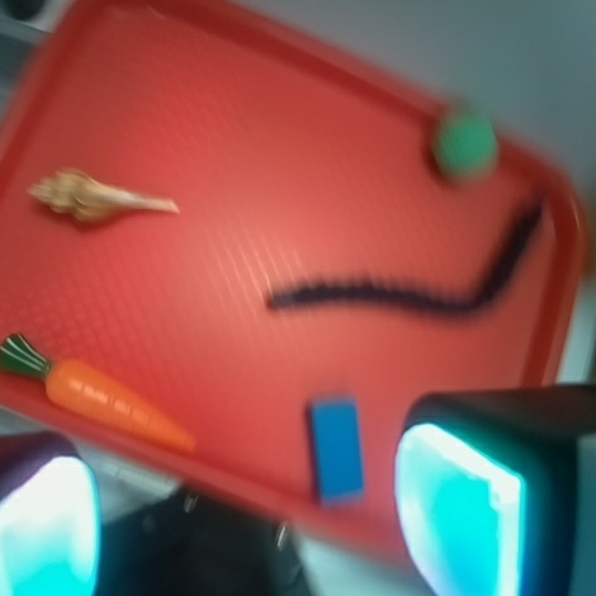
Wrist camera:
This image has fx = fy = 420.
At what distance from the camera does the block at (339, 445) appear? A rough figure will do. around 264 mm
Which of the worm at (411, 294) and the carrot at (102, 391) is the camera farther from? the worm
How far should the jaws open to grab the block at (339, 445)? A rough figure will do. around 31 mm
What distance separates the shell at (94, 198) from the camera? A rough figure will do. around 243 mm
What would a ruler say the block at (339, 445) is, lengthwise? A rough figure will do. around 67 mm
